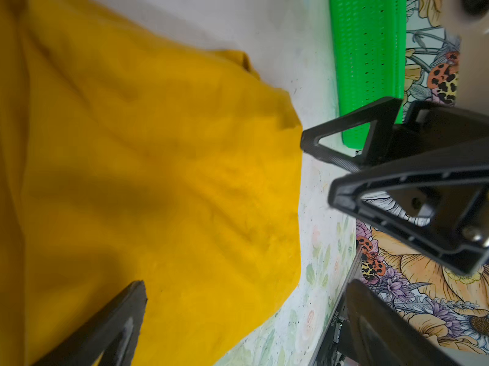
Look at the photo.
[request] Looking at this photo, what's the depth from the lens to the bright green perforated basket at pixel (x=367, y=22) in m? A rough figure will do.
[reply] 0.34
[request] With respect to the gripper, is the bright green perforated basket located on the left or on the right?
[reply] right
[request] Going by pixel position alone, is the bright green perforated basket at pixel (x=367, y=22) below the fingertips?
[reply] no
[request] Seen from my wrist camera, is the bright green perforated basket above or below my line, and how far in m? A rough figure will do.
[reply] up: 0.15
